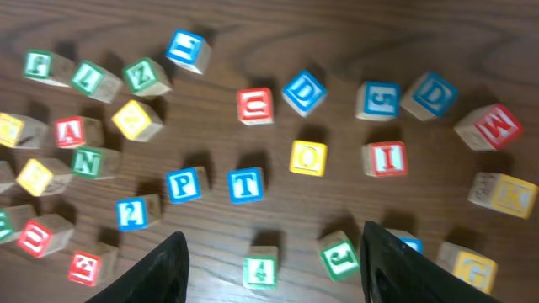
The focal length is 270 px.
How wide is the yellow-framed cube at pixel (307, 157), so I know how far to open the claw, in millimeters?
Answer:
approximately 32 mm
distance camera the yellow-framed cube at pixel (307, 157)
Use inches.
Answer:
approximately 10.0 in
